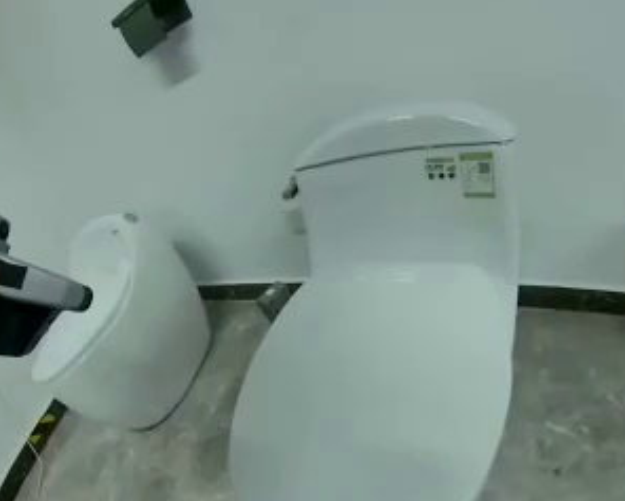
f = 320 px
Prompt: How far back from the lens is the surface at (531, 140)? Reply in plain English.
Response: 0.659 m from the camera.

Prompt: Of the surface at (387, 138) and the surface at (174, 425), which lies nearer to the camera? Reply in plain English.
Response: It looks like the surface at (387, 138) is nearer.

Prompt: At what distance from the camera does the surface at (423, 316) appear? Reply in plain English.
Response: Close to 0.433 m.

Prompt: Which is nearest the camera out of the surface at (144, 168) and the surface at (450, 237)? Reply in plain English.
Response: the surface at (450, 237)

Prompt: How far is the surface at (438, 96) from where the picture was taken? Reply in plain English.
Response: Depth: 0.713 m.

Prompt: Give the 3D distance separating the surface at (450, 237) and the surface at (144, 168). Reply in plain English.
Response: Somewhere around 1.174 m.

